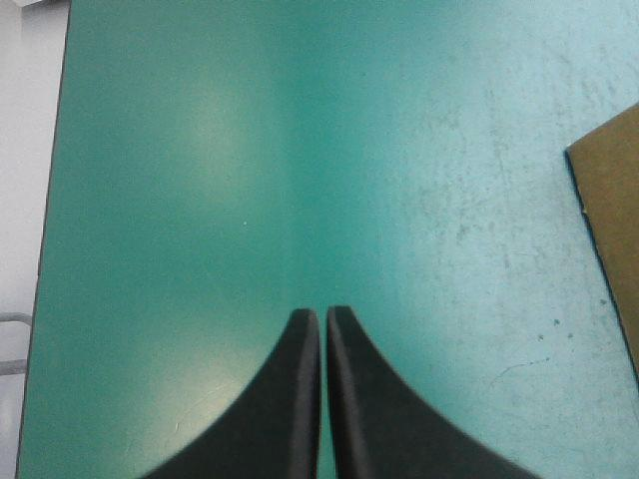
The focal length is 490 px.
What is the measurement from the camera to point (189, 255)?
0.365 m

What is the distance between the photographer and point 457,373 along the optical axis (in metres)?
0.305

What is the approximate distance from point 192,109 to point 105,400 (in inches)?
8.94

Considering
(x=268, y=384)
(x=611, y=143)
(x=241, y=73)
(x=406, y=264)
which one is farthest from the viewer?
(x=241, y=73)

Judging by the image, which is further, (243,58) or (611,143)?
(243,58)

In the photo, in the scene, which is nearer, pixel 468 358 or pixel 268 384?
pixel 268 384

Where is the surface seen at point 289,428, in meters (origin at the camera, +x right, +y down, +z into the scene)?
(-0.004, 0.030, 0.070)

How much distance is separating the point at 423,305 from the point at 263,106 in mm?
194

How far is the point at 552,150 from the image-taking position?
0.329 meters

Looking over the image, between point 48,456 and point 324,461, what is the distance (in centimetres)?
19.6

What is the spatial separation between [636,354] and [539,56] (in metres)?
0.204

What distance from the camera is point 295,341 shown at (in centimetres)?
9.8

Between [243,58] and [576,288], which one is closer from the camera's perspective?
[576,288]

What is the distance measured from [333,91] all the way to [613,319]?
240 millimetres

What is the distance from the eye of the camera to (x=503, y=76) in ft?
1.151

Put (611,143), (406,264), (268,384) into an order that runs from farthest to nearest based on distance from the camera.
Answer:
(406,264), (611,143), (268,384)

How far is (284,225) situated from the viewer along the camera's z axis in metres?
0.356

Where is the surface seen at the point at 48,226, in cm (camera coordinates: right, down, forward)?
(-21.4, 0.9, 39.9)

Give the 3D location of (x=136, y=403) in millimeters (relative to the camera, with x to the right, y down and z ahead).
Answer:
(-123, 130, 343)

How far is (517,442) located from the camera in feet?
0.948

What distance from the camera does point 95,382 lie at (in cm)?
35.4

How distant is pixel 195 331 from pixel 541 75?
0.300 m

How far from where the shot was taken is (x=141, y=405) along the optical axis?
13.47 inches
